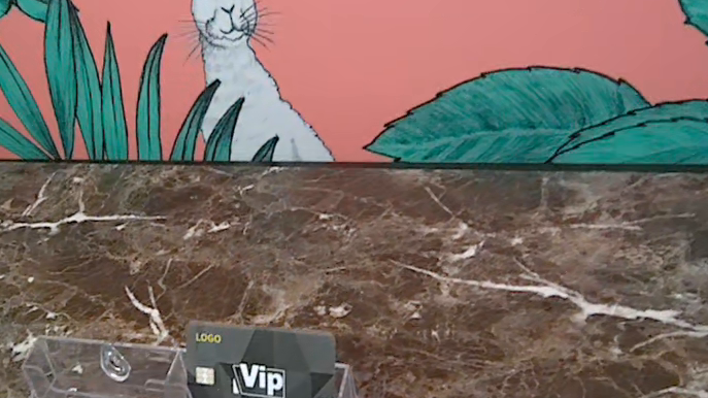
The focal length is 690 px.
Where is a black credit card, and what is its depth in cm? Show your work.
Pixel: (260, 374)
Edges: (187, 372), (336, 385)
Apparent size = √((336 − 187)² + (385 − 372)²) = 150 px
Physical size ≈ 8.5 cm
Distance from the camera = focal length × physical size / apparent size = 690 × 8.5 / 150 = 39.1 cm
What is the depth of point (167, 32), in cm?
67.0
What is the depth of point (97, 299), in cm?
59.9
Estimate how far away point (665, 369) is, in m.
0.423
